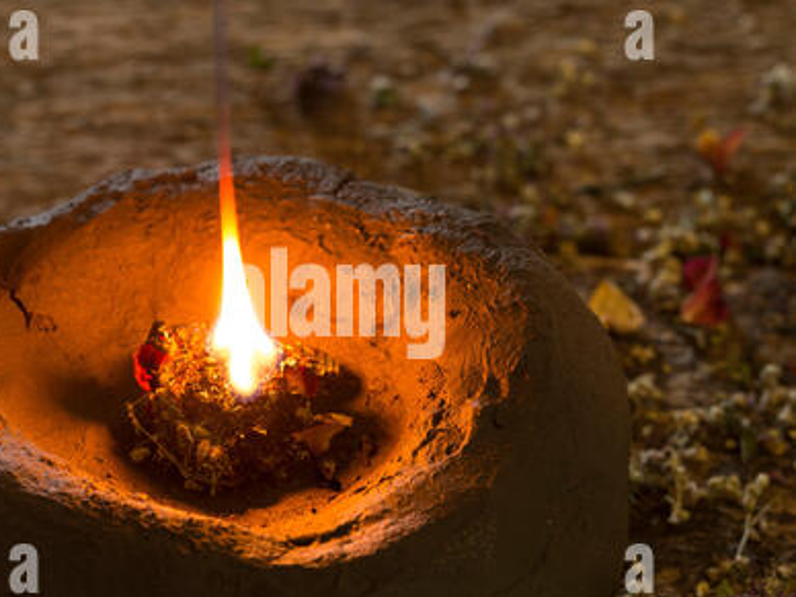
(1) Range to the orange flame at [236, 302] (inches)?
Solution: 10.6 in
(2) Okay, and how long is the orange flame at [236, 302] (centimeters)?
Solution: 4.1 cm
